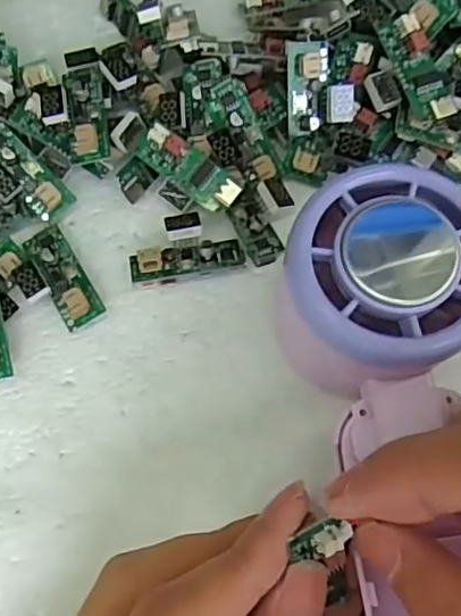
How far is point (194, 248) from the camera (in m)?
0.225
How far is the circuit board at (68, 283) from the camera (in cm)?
22.8
